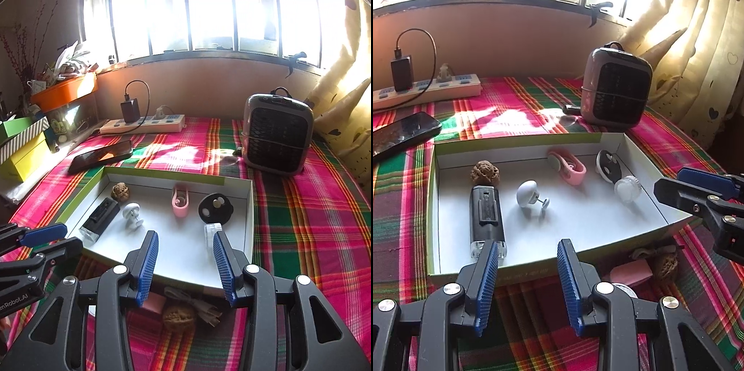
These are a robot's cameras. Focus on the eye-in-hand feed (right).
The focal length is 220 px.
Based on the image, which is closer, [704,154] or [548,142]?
[548,142]

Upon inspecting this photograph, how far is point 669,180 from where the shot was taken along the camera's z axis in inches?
5.59

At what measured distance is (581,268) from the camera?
0.304ft

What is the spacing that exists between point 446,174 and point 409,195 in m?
0.05

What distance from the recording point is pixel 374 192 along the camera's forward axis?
0.18m

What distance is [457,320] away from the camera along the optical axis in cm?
6.0

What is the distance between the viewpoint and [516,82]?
1.552 ft

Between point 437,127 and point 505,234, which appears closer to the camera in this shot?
point 505,234

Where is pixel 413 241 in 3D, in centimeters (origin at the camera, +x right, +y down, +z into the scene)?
(-12.3, 4.8, 15.7)

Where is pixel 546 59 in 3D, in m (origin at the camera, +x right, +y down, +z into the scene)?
(-0.022, -0.337, 0.529)

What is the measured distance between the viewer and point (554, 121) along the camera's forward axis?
35.1cm

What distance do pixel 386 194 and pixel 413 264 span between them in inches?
3.67

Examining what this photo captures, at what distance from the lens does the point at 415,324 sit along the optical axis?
0.06 meters

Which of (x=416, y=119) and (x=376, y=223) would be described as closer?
(x=376, y=223)

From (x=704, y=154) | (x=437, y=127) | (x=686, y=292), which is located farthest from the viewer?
(x=704, y=154)

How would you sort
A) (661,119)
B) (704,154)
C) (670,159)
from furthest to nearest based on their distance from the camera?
(661,119), (704,154), (670,159)

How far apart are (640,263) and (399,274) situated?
0.645 ft

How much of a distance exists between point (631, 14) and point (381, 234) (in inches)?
30.72

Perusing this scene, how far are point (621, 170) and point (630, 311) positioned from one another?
235 millimetres

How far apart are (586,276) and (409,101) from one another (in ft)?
1.34

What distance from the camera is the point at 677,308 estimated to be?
0.06m

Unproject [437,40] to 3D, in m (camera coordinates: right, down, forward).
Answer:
(-0.271, -0.350, 0.387)

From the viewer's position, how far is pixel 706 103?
719 mm
